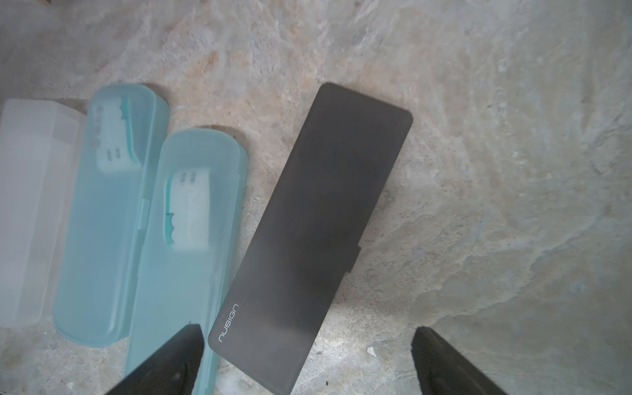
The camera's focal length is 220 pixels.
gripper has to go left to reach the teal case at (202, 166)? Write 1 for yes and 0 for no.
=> 1
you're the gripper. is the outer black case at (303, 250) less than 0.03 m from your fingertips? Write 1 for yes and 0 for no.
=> 0
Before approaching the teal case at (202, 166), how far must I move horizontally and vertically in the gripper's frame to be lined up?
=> Left: 0.090 m / up: 0.033 m.
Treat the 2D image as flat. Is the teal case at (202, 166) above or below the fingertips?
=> Above.
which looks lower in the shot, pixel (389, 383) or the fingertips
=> Pixel (389, 383).
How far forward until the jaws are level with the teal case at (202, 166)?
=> 0.117 m.
